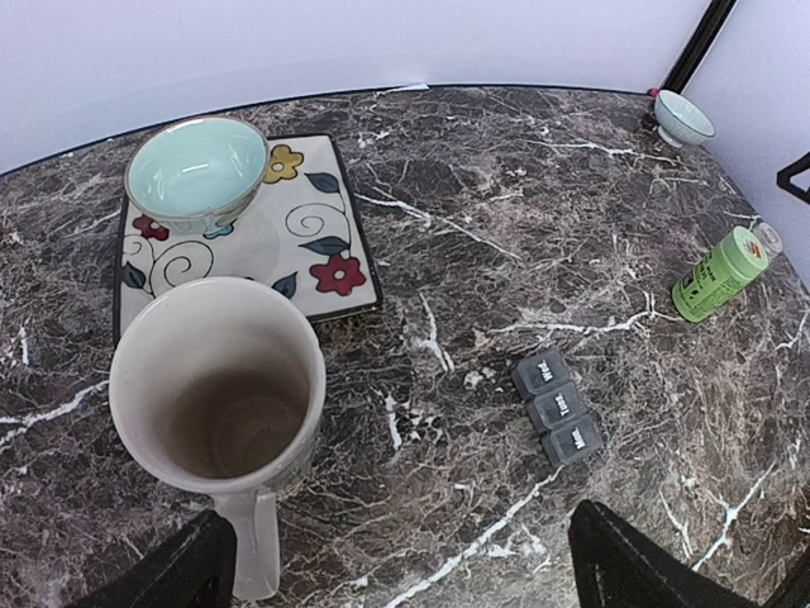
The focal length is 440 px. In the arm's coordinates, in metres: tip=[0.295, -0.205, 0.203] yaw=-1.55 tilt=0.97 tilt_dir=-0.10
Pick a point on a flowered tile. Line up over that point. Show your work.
Flowered tile: at (296, 241)
Spot straight below the gripper: (354, 540)
Gap right in the picture ~ -0.055 m
Gap up in the picture ~ 0.228 m
Picture right, in the arm's axes = (cos(yaw), sin(yaw)) = (cos(-1.55), sin(-1.55)) = (0.021, -1.000)
Picture up, in the arm's axes = (-sin(yaw), cos(yaw)) = (1.000, 0.021)
Move = gap right * picture right + gap up * picture up = -0.055 * (0.021, -1.000) + 0.228 * (1.000, 0.021) = (0.227, 0.060) m
Goal = tip + move = (0.295, -0.205) + (0.227, 0.060) = (0.522, -0.145) m
Distance to move = sqrt(0.227**2 + 0.060**2) = 0.235 m
Lined up before moving (within 0.02 m)? 0.235 >= 0.02, so no
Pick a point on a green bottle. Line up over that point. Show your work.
Green bottle: at (738, 259)
Spot straight below the gripper: (354, 540)
Gap right in the picture ~ 0.330 m
Gap up in the picture ~ 0.190 m
Picture right, in the arm's axes = (cos(yaw), sin(yaw)) = (cos(-1.55), sin(-1.55)) = (0.021, -1.000)
Picture up, in the arm's axes = (-sin(yaw), cos(yaw)) = (1.000, 0.021)
Move = gap right * picture right + gap up * picture up = 0.330 * (0.021, -1.000) + 0.190 * (1.000, 0.021) = (0.197, -0.326) m
Goal = tip + move = (0.295, -0.205) + (0.197, -0.326) = (0.492, -0.531) m
Distance to move = sqrt(0.197**2 + (-0.326)**2) = 0.381 m
Lined up before moving (within 0.02 m)? 0.381 >= 0.02, so no
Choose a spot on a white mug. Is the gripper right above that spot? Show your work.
White mug: at (218, 374)
Spot straight below the gripper: (354, 540)
Gap right in the picture ~ -0.085 m
Gap up in the picture ~ 0.088 m
Picture right, in the arm's axes = (cos(yaw), sin(yaw)) = (cos(-1.55), sin(-1.55)) = (0.021, -1.000)
Picture up, in the arm's axes = (-sin(yaw), cos(yaw)) = (1.000, 0.021)
Move = gap right * picture right + gap up * picture up = -0.085 * (0.021, -1.000) + 0.088 * (1.000, 0.021) = (0.086, 0.087) m
Goal = tip + move = (0.295, -0.205) + (0.086, 0.087) = (0.381, -0.118) m
Distance to move = sqrt(0.086**2 + 0.087**2) = 0.122 m
Lined up (within 0.02 m)? 0.122 >= 0.02, so no
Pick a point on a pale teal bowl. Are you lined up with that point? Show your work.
Pale teal bowl: at (195, 174)
Spot straight below the gripper: (354, 540)
Gap right in the picture ~ -0.149 m
Gap up in the picture ~ 0.270 m
Picture right, in the arm's axes = (cos(yaw), sin(yaw)) = (cos(-1.55), sin(-1.55)) = (0.021, -1.000)
Picture up, in the arm's axes = (-sin(yaw), cos(yaw)) = (1.000, 0.021)
Move = gap right * picture right + gap up * picture up = -0.149 * (0.021, -1.000) + 0.270 * (1.000, 0.021) = (0.267, 0.155) m
Goal = tip + move = (0.295, -0.205) + (0.267, 0.155) = (0.562, -0.050) m
Distance to move = sqrt(0.267**2 + 0.155**2) = 0.309 m
Lined up (within 0.02 m)? 0.309 >= 0.02, so no
